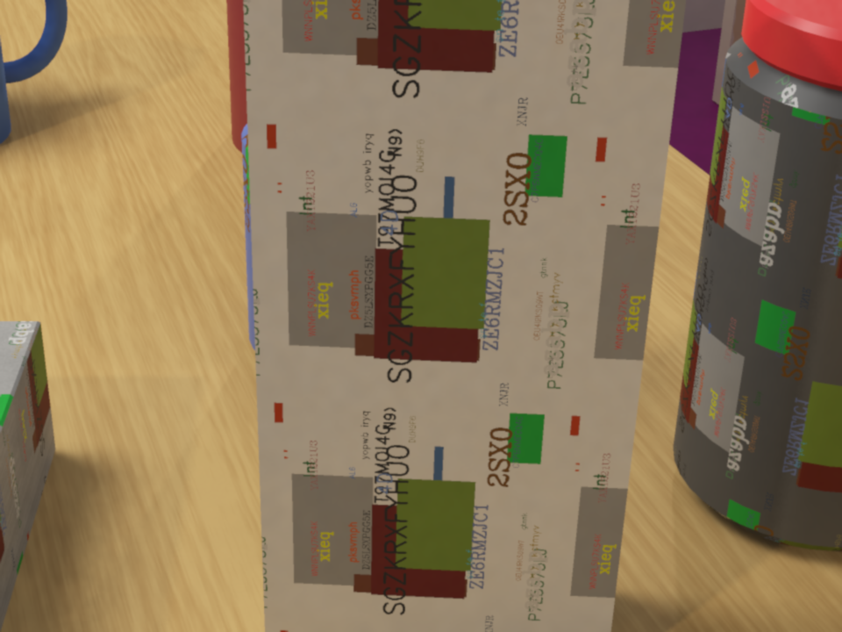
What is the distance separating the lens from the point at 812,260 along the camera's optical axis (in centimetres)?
37.0

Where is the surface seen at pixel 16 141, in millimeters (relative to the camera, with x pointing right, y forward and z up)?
(-185, 662, 80)

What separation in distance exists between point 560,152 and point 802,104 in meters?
0.089

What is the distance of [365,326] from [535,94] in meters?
0.065

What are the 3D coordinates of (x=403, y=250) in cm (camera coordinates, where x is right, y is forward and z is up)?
(-0.4, 31.2, 1.4)

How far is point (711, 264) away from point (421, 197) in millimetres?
125

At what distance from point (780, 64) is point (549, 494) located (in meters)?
0.122

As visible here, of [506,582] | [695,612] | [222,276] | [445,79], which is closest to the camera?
[445,79]

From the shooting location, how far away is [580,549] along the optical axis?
13.79 inches

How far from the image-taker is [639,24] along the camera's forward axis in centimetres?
28.6

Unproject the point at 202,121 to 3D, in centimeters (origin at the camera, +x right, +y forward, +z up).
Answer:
(-10.4, 69.0, 9.3)

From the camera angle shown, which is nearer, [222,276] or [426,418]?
[426,418]

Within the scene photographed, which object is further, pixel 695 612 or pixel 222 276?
pixel 222 276

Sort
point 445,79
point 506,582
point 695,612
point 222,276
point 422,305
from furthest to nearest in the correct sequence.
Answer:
point 222,276
point 695,612
point 506,582
point 422,305
point 445,79

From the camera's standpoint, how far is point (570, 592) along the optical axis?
14.05 inches

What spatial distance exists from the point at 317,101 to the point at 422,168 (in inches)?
1.02

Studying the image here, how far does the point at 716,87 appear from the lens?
113.53 inches

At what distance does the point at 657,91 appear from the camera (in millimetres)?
293

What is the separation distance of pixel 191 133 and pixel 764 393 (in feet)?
1.186

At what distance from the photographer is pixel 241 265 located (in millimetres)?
562

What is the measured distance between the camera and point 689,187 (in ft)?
2.093

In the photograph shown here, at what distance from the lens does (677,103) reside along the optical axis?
9.496 feet
